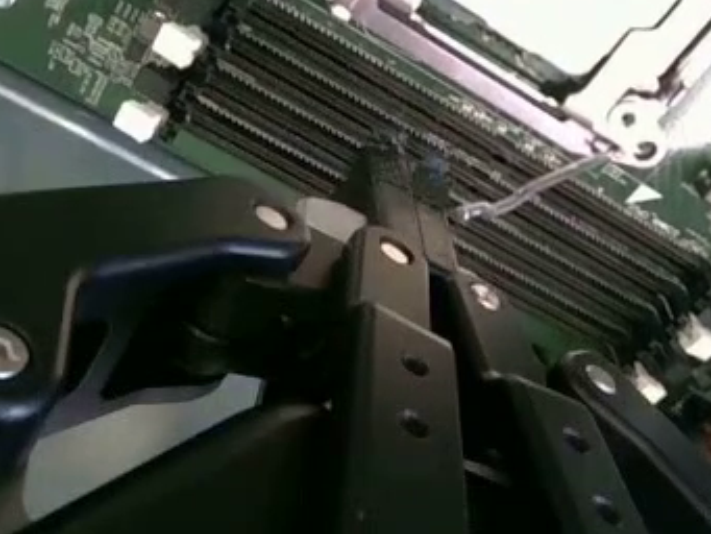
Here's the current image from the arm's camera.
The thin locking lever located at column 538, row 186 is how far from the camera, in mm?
roughly 202 mm
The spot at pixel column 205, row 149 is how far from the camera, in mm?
roughly 199 mm
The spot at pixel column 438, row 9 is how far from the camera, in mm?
roughly 176 mm
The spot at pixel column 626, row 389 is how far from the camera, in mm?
roughly 120 mm
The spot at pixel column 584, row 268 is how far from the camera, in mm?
roughly 217 mm
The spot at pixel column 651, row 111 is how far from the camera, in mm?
roughly 186 mm
